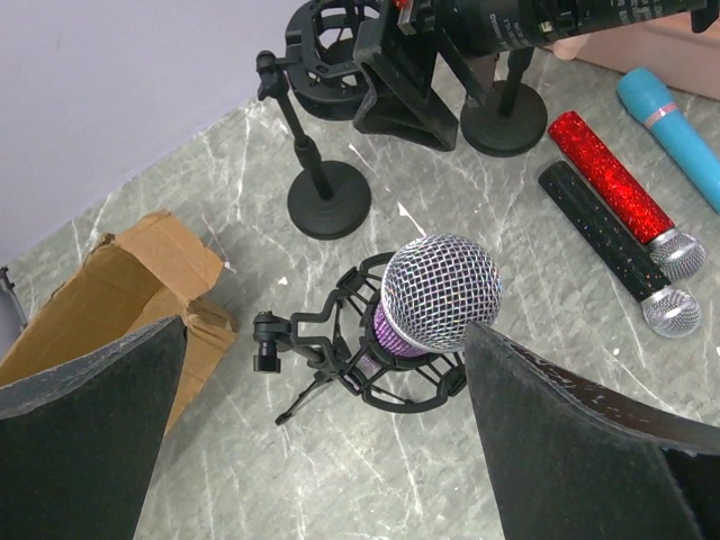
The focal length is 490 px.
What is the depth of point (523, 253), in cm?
58.8
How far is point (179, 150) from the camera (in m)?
0.710
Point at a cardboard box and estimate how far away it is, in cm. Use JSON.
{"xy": [136, 280], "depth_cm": 59.8}
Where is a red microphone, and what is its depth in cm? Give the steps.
Position in the image: (676, 252)
Opposite edges: (560, 115), (694, 273)
Size in the image = √((694 - 560)² + (273 - 115)²) = 207 px
Actual size ≈ 23.5 cm
Distance = focal length × actual size / size in the image = 490 × 23.5 / 207 = 55.6 cm
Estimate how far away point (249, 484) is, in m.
0.562
